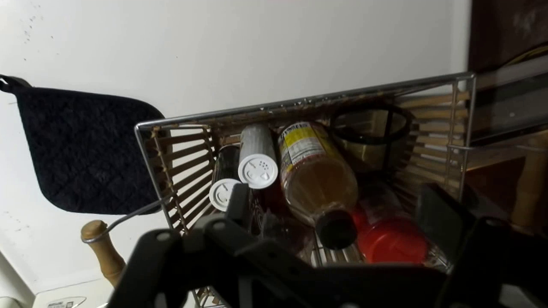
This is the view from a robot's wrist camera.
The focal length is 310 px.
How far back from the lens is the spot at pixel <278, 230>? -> The depth is 29.9 centimetres.
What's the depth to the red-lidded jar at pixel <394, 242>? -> 33.3 centimetres, roughly.
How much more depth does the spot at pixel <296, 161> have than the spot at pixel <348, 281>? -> Close to 21.1 centimetres.
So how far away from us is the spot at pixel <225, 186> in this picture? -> About 32.9 centimetres.
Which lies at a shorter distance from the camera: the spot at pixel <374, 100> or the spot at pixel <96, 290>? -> Looks like the spot at pixel <374, 100>.
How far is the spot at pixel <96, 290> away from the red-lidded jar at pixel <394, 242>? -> They're about 44.7 centimetres apart.
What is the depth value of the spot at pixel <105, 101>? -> 37.0 centimetres.
